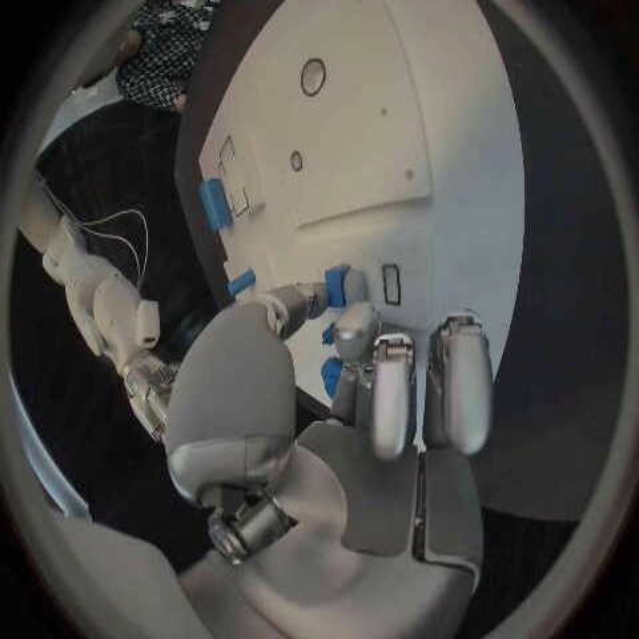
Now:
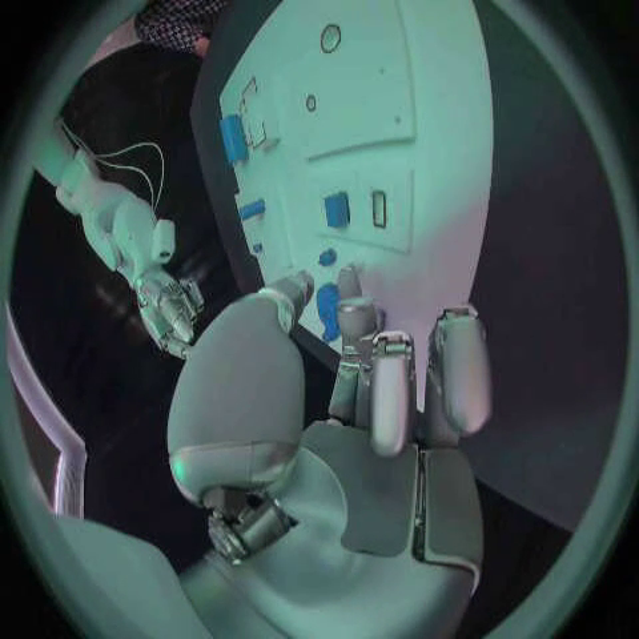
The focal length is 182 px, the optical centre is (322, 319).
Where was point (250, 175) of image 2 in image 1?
[237, 244]
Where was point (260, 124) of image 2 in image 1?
[240, 189]
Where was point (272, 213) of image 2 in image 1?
[264, 286]
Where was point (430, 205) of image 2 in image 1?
[454, 276]
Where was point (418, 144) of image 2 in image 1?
[436, 204]
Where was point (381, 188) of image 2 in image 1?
[393, 260]
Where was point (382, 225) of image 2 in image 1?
[396, 303]
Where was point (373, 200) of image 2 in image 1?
[383, 274]
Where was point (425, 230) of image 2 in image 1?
[447, 305]
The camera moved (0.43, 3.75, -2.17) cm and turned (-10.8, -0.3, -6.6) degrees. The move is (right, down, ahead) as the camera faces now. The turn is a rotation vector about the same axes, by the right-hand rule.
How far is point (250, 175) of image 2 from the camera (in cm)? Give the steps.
Same point in image 1: (237, 244)
Lens distortion: too large to triangulate
Estimated depth ≈ 23.9 cm
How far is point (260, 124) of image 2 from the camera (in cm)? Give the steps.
Same point in image 1: (240, 189)
Lens distortion: too large to triangulate
Estimated depth ≈ 15.1 cm
